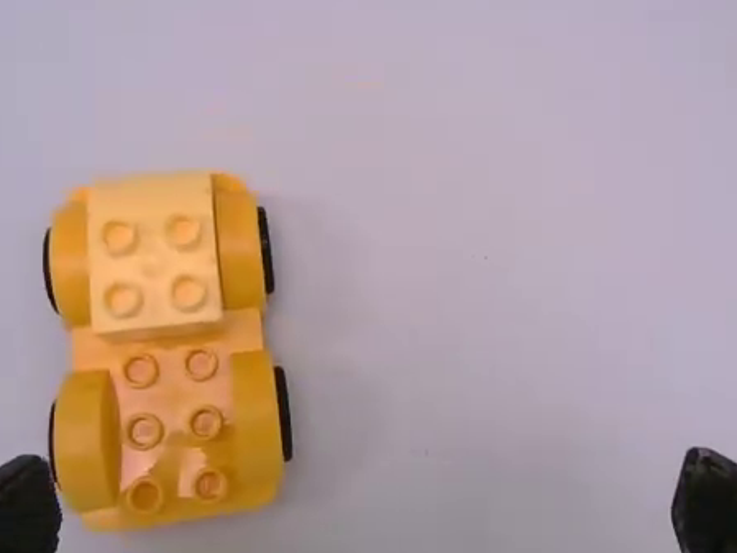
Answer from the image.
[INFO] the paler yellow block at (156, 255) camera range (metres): 0.164
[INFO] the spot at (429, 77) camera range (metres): 0.231
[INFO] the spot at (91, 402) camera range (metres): 0.163
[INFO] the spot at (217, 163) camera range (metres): 0.211
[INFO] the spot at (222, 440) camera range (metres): 0.171
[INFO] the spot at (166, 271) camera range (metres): 0.163
